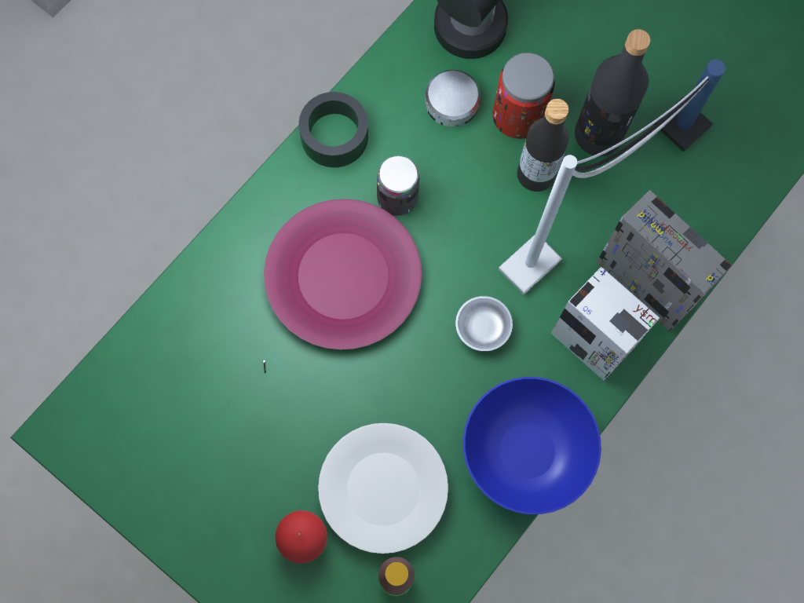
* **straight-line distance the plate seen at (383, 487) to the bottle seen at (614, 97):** 0.64 m
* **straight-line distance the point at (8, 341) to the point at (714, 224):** 1.67 m
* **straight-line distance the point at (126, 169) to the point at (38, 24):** 0.46 m
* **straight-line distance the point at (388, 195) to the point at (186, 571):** 0.61 m
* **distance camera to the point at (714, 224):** 1.80 m
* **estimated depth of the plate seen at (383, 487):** 1.68 m
